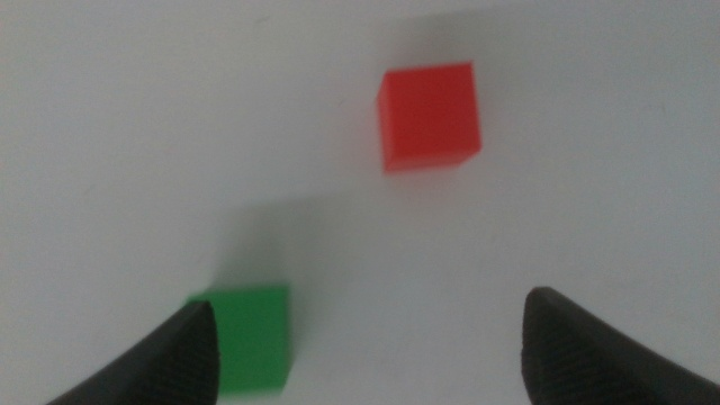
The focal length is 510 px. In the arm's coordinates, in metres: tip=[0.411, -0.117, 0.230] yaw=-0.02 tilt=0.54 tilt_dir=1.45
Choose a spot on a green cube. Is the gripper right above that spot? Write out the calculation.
Green cube: pixel (251, 309)
Going straight down, the gripper lands at: (355, 299)
Offset right in the picture ≈ -0.056 m
Offset up in the picture ≈ -0.001 m
Picture right, in the arm's axes = (cos(yaw), sin(yaw)) = (cos(-0.02), sin(-0.02)) = (1.000, -0.020)
Picture up, in the arm's axes = (-sin(yaw), cos(yaw)) = (0.020, 1.000)
Move = offset right * picture right + offset up * picture up = -0.056 * (1.000, -0.020) + (-0.001) * (0.020, 1.000) = (-0.056, 0.000) m
Goal = tip + move = (0.411, -0.117) + (-0.056, 0.000) = (0.355, -0.117) m
Distance to move = sqrt((-0.056)^2 + 0.000^2) = 0.056 m
Lined up (within 0.02 m)? 0.056 >= 0.02, so no
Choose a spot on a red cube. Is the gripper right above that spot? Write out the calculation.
Red cube: pixel (425, 97)
Going straight down, the gripper lands at: (355, 299)
Offset right in the picture ≈ 0.040 m
Offset up in the picture ≈ 0.105 m
Picture right, in the arm's axes = (cos(yaw), sin(yaw)) = (cos(-0.02), sin(-0.02)) = (1.000, -0.020)
Picture up, in the arm's axes = (-sin(yaw), cos(yaw)) = (0.020, 1.000)
Move = offset right * picture right + offset up * picture up = 0.040 * (1.000, -0.020) + 0.105 * (0.020, 1.000) = (0.042, 0.104) m
Goal = tip + move = (0.411, -0.117) + (0.042, 0.104) = (0.453, -0.013) m
Distance to move = sqrt(0.042^2 + 0.104^2) = 0.112 m
Lined up (within 0.02 m)? 0.112 >= 0.02, so no
